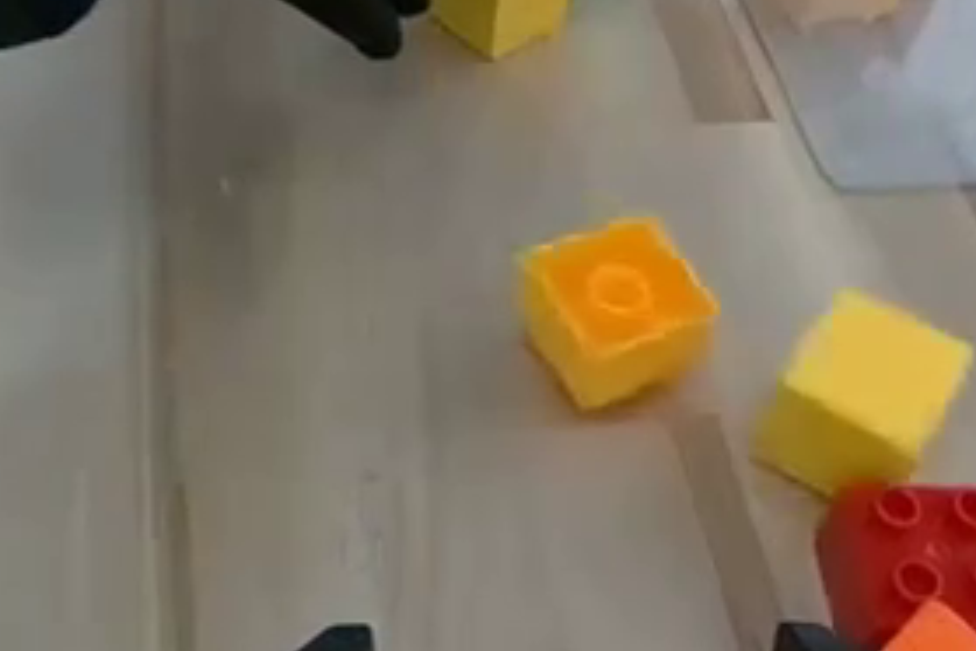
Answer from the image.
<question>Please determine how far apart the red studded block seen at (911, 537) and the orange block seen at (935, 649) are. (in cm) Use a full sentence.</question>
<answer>The 3D distance between the red studded block seen at (911, 537) and the orange block seen at (935, 649) comes to 3.1cm.</answer>
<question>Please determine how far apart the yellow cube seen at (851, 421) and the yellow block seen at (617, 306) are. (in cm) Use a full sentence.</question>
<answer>The 3D distance between the yellow cube seen at (851, 421) and the yellow block seen at (617, 306) comes to 5.5cm.</answer>
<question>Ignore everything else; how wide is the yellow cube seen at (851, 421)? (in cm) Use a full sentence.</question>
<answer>The span of the yellow cube seen at (851, 421) from edge to edge is 2.9cm.</answer>
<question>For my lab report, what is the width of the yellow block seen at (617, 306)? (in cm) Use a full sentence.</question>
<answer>The true width of the yellow block seen at (617, 306) is 3.8cm.</answer>
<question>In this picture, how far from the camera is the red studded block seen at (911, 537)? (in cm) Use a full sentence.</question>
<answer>Looking through the camera, the red studded block seen at (911, 537) is about 21.6cm away.</answer>
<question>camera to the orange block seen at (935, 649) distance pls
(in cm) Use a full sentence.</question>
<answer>The z-distance from the camera to the orange block seen at (935, 649) is 19.1cm.</answer>
